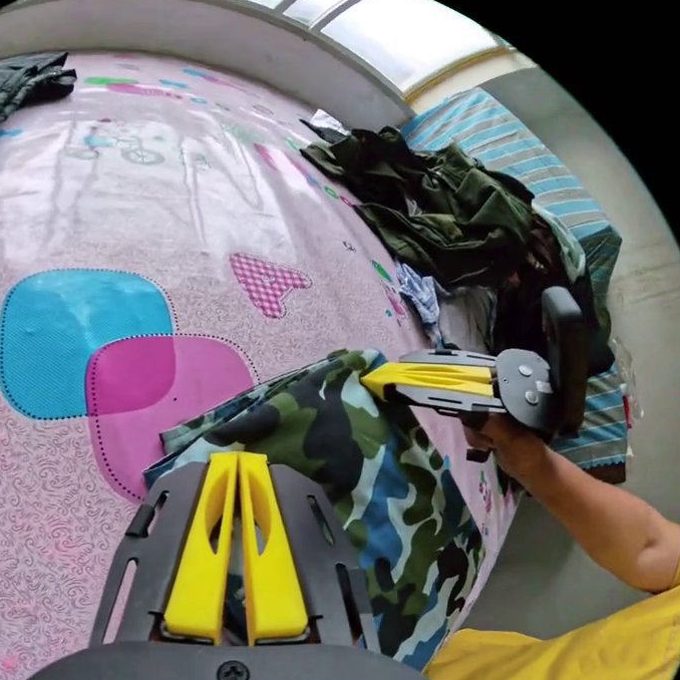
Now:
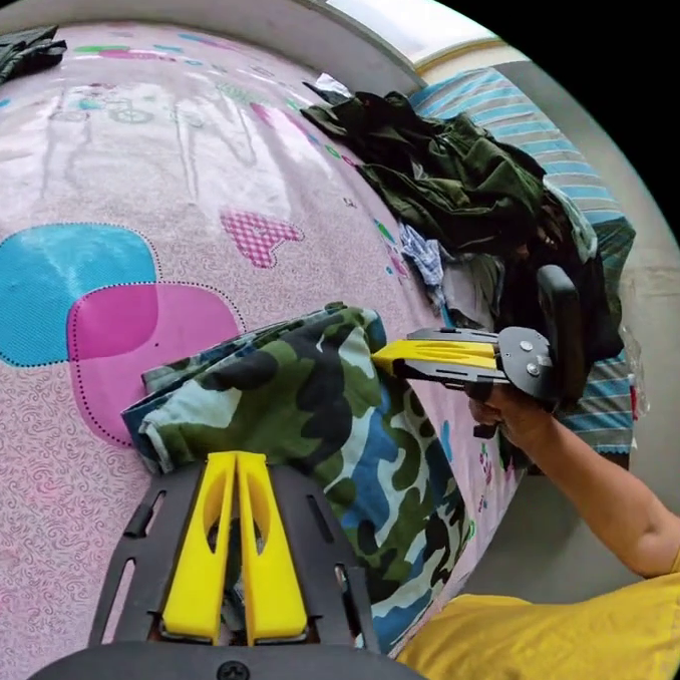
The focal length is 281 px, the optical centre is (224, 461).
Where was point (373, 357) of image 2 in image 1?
moved
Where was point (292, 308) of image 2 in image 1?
[302, 358]
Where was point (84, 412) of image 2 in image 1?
[104, 469]
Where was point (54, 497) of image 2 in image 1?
[74, 556]
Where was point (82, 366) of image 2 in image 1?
[101, 421]
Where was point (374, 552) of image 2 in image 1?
[391, 588]
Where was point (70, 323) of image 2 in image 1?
[89, 375]
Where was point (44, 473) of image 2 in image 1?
[63, 531]
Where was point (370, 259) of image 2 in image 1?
[370, 303]
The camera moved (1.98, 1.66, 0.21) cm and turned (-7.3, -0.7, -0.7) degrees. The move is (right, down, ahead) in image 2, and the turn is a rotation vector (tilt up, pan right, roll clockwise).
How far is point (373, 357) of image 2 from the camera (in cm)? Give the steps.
In image 1: it moved, so can't triangulate
Depth ≈ 24.8 cm
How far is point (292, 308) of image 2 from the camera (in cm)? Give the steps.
In image 1: (302, 358)
Lens distortion: too large to triangulate
Depth ≈ 28.2 cm
